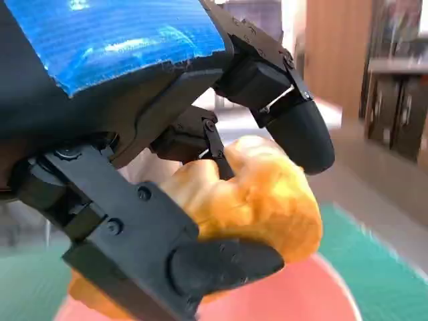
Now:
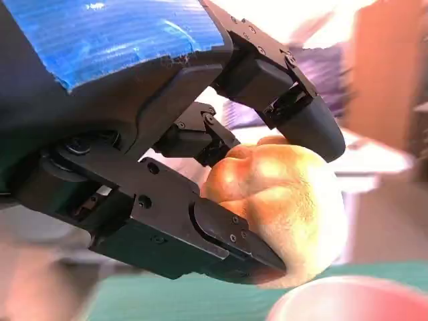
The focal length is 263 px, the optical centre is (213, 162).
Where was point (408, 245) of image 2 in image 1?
[352, 197]
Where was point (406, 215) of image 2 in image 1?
[353, 171]
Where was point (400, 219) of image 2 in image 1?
[348, 175]
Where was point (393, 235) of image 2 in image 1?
[340, 189]
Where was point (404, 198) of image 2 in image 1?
[354, 155]
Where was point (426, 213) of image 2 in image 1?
[370, 167]
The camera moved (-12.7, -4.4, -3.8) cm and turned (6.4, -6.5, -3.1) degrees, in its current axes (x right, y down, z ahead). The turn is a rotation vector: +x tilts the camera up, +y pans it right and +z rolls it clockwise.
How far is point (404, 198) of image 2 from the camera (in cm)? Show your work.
Same point in image 1: (354, 155)
Lens distortion: small
Corrected for the turn = (354, 155) rotated by (-6.4, 6.5, 3.1) degrees = (395, 194)
Parallax in x = 395 − 404 = -9 px, too small to triangulate
Depth by eye ≈ 245.9 cm
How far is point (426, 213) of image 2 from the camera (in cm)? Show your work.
Same point in image 1: (370, 167)
Lens distortion: small
Corrected for the turn = (370, 167) rotated by (-6.4, 6.5, 3.1) degrees = (414, 208)
Parallax in x = 414 − 426 = -12 px
Pixels from centre = 414 − 213 = 201 px
Depth = (focal length × move right − pixels from centre × move ahead) ÷ parallax = (263 × (-12.7) − 201 × (-3.8)) ÷ (-12) = (-3340.1 − (-763.8)) ÷ (-12) = -2576.3 ÷ (-12) = 214.7 cm
